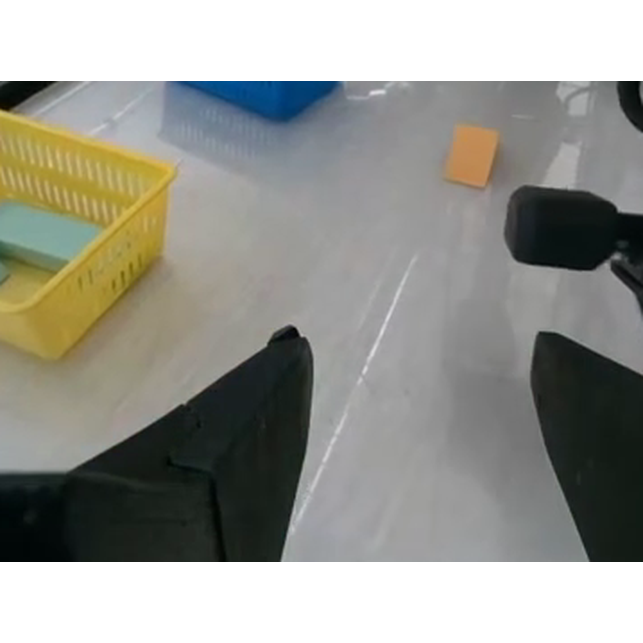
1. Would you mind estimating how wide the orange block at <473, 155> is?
It's about 3.2 cm across.
